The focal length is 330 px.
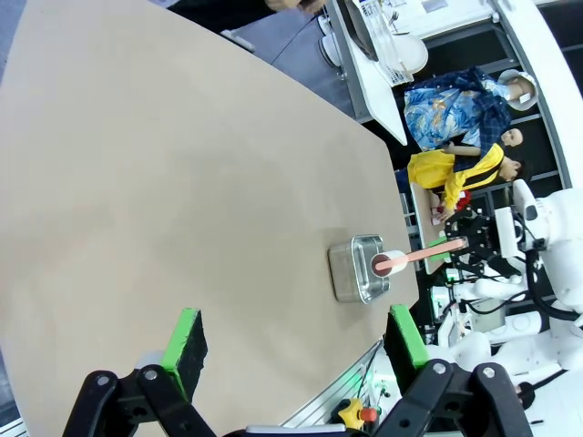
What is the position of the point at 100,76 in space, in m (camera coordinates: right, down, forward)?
(-0.200, -0.155, 0.286)

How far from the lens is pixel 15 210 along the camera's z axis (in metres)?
0.199

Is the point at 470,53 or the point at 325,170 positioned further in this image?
the point at 470,53

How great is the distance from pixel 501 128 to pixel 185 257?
75.10 inches

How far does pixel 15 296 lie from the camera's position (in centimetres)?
18.6

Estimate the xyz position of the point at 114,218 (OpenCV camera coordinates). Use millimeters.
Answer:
(-164, -4, 280)

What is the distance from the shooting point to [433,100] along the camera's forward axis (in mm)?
1757

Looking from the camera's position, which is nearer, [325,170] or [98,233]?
[98,233]

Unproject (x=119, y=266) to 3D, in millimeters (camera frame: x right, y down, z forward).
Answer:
(-157, 39, 275)

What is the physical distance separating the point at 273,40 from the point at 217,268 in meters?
2.576

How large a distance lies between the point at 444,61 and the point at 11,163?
18.139ft

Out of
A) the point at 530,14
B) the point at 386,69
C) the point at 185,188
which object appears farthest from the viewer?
the point at 530,14

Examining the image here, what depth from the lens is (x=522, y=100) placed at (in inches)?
59.88

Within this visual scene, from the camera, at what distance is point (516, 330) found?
3565mm

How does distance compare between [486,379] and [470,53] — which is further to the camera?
[470,53]

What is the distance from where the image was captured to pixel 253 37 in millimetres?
2174

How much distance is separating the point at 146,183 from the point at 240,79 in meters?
0.269

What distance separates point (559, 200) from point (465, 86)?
1556 millimetres

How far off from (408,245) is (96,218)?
1051 mm

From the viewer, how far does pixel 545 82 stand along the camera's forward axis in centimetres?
331.2

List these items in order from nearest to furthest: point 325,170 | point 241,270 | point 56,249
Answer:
point 56,249, point 241,270, point 325,170

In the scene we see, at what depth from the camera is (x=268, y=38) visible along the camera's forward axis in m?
2.367

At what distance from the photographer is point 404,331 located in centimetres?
12.7
